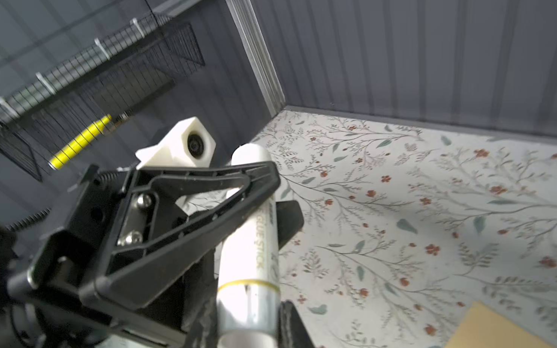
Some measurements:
The 3D distance between point (306, 228) and point (301, 17) comes to 468 mm.
Point (46, 123) lies at a distance from point (84, 285) of about 547 mm.
Between point (27, 132) and point (301, 17), the nearer to the camera turns out to be point (27, 132).
Weighing point (84, 285) against point (0, 157) for camera distance, the nearer is point (84, 285).
